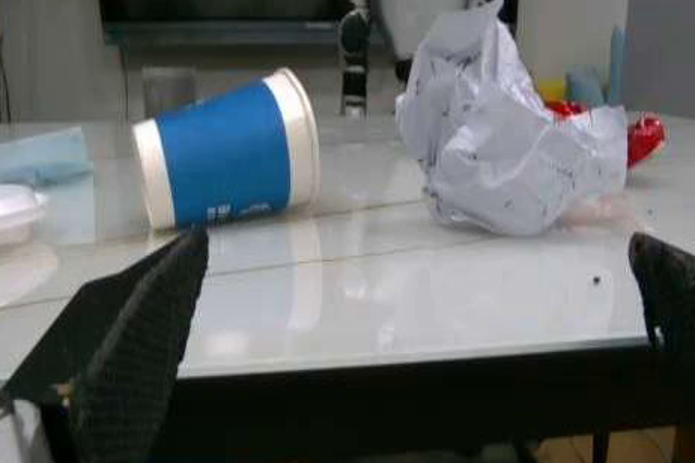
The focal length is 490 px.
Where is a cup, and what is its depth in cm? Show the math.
Pixel: (227, 149)
Edges: (141, 164), (316, 133)
Apparent size = √((316 − 141)² + (164 − 133)²) = 178 px
Real size ≈ 11.9 cm
Distance = focal length × real size / apparent size = 490 × 11.9 / 178 = 32.8 cm
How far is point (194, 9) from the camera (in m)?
2.255
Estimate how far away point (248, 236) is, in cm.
33.5
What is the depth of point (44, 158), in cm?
45.0
